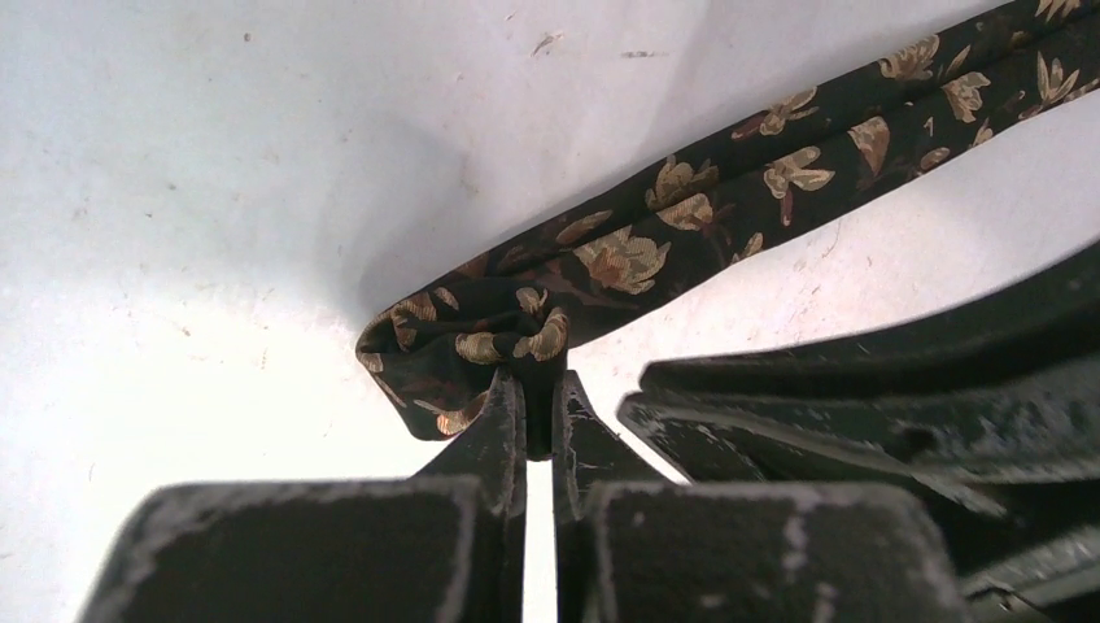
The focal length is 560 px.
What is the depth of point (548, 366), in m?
0.129
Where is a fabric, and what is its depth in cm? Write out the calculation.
Location: (858, 135)
Edges: (705, 137), (766, 248)
Apparent size = √((766 - 705)² + (248 - 137)²) = 127 px
Real size ≈ 4.7 cm
Distance from the camera = focal length × real size / apparent size = 560 × 4.7 / 127 = 20.7 cm
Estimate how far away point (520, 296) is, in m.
0.157
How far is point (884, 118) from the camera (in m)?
0.215
